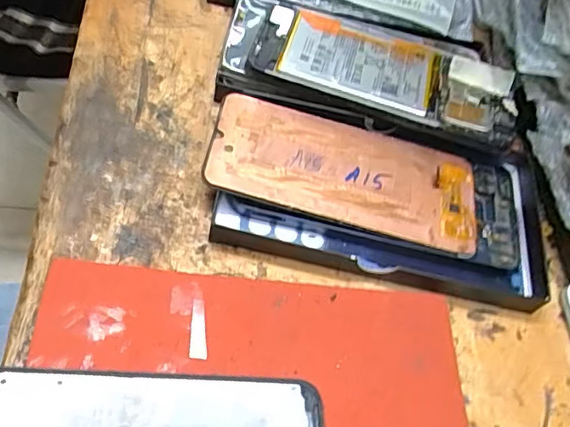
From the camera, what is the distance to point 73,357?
237 mm

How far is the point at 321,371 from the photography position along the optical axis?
0.26 m

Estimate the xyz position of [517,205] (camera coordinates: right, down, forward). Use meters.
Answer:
(0.132, -0.004, 0.342)

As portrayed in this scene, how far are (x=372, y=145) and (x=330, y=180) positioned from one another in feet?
0.14

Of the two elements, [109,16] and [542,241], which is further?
[109,16]

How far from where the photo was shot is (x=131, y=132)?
324 millimetres

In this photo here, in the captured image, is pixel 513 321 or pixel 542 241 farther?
pixel 542 241

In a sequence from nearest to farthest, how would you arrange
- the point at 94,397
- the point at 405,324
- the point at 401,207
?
1. the point at 94,397
2. the point at 405,324
3. the point at 401,207

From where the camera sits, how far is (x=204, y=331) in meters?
0.26

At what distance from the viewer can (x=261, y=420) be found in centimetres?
23.5

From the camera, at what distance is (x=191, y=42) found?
1.241 ft

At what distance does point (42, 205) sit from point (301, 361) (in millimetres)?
160

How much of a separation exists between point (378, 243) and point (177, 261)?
0.11 metres

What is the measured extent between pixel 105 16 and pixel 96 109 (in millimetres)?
88

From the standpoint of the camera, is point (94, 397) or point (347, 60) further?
point (347, 60)

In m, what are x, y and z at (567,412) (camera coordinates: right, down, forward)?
(0.132, 0.096, 0.281)

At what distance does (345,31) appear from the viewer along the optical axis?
0.37m

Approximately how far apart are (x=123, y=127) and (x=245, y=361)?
0.528 ft

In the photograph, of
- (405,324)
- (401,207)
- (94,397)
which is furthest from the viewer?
(401,207)

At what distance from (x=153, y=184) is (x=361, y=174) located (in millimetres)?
118

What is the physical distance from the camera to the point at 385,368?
0.27m

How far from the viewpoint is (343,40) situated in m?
0.36

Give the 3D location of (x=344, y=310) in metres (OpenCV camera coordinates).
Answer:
(0.029, 0.050, 0.283)
